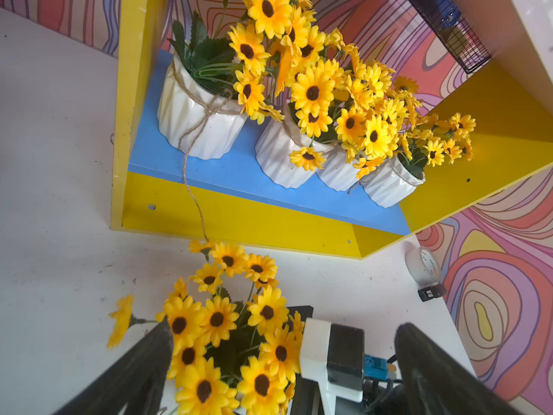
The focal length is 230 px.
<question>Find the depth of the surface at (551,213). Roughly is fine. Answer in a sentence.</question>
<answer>The camera's distance to the surface at (551,213) comes out to 57cm.</answer>
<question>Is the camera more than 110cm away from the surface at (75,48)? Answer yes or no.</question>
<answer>no</answer>
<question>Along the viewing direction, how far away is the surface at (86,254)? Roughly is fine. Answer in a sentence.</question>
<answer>In camera coordinates, the surface at (86,254) has a depth of 29cm.</answer>
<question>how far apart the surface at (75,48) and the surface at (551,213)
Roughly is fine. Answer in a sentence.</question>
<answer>The estimated distance from the surface at (551,213) to the surface at (75,48) is 112cm.</answer>
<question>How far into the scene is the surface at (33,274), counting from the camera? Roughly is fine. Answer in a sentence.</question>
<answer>The surface at (33,274) sits 26cm from the camera.</answer>
